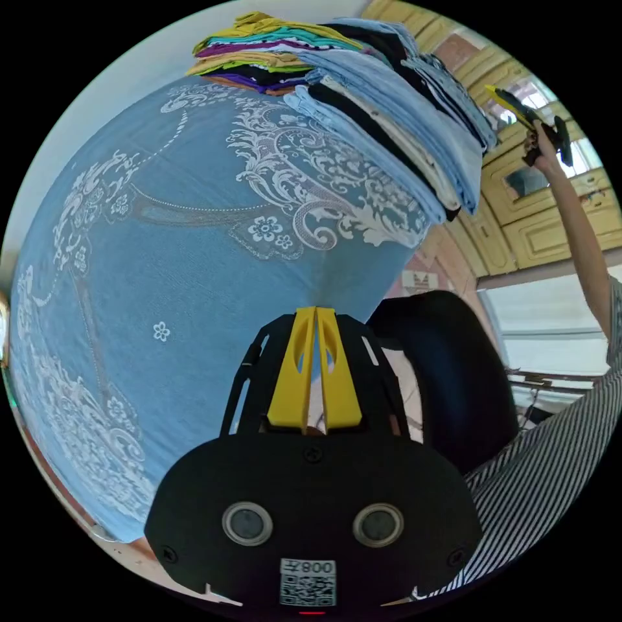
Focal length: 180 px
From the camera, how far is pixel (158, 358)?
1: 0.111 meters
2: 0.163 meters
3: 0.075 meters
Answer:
2
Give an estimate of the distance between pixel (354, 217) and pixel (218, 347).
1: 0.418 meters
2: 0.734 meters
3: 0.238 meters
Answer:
3
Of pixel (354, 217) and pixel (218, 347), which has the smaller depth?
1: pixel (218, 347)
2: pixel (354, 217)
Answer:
1
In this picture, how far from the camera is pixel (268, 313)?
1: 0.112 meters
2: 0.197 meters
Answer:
2
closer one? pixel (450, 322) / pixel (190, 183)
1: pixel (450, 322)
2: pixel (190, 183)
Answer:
2
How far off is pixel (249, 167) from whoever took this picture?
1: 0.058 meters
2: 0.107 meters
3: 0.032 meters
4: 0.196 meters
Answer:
4
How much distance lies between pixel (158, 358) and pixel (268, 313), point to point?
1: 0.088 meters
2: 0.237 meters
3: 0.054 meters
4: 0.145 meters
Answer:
4
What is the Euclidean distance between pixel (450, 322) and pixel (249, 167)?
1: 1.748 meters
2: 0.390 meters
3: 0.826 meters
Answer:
2
